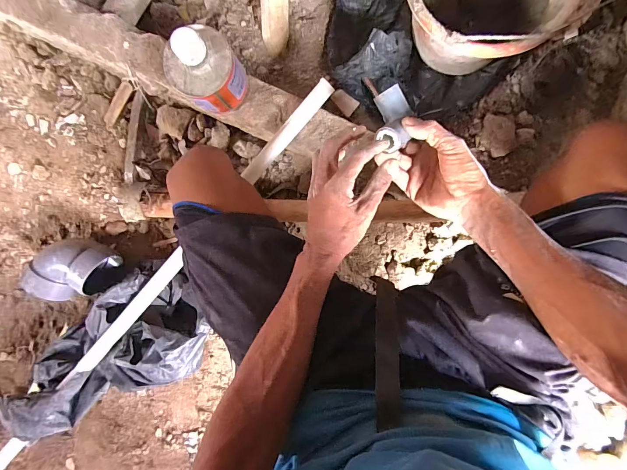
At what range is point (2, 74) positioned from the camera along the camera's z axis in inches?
27.60

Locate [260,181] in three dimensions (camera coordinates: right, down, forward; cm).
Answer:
(-10.4, -10.4, 65.8)

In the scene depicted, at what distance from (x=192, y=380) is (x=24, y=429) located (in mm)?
272

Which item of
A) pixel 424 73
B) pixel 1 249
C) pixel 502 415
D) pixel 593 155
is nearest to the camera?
pixel 502 415

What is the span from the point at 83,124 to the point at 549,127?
900 millimetres

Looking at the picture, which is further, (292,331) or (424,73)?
(424,73)

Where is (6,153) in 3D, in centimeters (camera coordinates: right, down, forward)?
(-64.0, -16.9, 70.4)

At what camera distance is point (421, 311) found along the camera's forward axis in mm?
393

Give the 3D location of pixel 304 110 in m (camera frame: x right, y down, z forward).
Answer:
(-0.015, -0.206, 0.557)

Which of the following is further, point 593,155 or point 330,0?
point 330,0

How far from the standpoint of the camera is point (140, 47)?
58.7 centimetres

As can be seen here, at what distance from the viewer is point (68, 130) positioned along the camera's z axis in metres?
0.69

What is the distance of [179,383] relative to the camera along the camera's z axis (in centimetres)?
70.2

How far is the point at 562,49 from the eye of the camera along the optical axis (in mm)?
603

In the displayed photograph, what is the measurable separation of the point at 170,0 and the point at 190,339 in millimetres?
655

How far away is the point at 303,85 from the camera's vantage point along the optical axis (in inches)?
25.47

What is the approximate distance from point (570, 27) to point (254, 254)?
0.67m

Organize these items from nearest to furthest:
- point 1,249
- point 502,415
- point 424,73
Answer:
point 502,415, point 424,73, point 1,249

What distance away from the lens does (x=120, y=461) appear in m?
0.70

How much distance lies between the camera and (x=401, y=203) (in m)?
0.54

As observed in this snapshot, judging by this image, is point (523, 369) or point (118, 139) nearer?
point (523, 369)

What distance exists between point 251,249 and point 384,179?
7.04 inches

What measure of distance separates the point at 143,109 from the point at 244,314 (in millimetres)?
498
